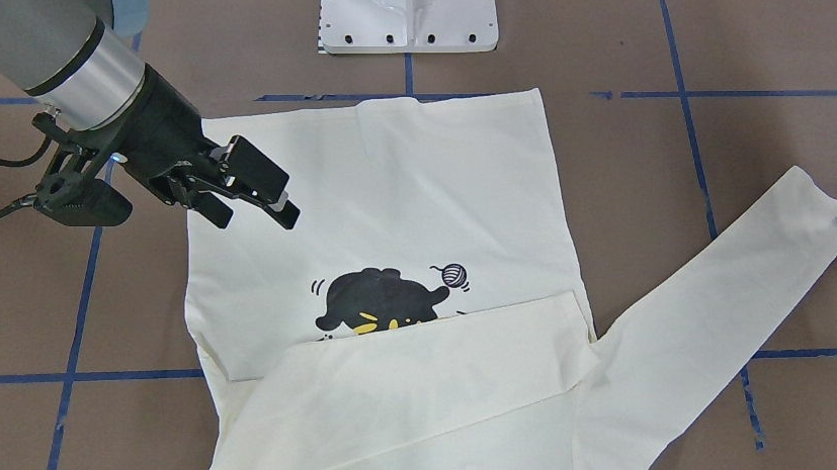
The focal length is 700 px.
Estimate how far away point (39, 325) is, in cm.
83.7
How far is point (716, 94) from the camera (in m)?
1.03
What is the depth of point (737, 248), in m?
0.92
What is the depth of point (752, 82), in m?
1.05
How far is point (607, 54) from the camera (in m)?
1.06
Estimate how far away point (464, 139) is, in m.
0.96
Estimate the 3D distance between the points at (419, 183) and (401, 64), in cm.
21.2
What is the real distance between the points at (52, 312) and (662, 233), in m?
0.77
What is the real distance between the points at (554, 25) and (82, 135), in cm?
74.8
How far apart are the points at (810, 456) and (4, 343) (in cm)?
95.1
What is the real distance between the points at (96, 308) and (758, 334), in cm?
81.2
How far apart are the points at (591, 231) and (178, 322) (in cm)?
53.2
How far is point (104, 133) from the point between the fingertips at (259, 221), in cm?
17.4
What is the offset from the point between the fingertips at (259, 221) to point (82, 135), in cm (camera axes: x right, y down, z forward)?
-9.1, -5.3, -14.2
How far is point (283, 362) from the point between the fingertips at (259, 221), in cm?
20.1
